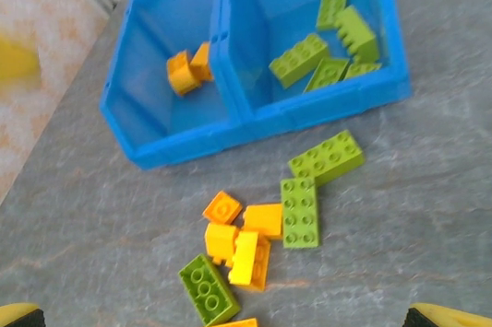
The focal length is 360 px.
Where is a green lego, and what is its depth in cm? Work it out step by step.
Pixel: (298, 61)
Edge pixels: (276, 77), (324, 42)
Apparent size = √((324 - 276)² + (77 - 42)²) = 59 px
Actual size ≈ 6.5 cm
Distance from the camera = focal length × actual size / apparent size = 360 × 6.5 / 59 = 39.7 cm
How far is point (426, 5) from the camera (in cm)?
39.1
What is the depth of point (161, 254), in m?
0.408
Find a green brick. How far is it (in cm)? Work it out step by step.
Pixel: (216, 305)
Edge pixels: (190, 262), (225, 321)
Apparent size = √((225 - 190)² + (321 - 262)²) = 69 px
Actual size ≈ 6.7 cm
Distance from the camera = focal length × actual size / apparent size = 360 × 6.7 / 69 = 35.0 cm
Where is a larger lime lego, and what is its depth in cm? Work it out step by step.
Pixel: (325, 162)
Edge pixels: (299, 177), (358, 144)
Apparent size = √((358 - 299)² + (177 - 144)²) = 68 px
Actual size ≈ 6.1 cm
Distance from the camera = focal length × actual size / apparent size = 360 × 6.1 / 68 = 32.3 cm
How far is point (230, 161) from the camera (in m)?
0.422
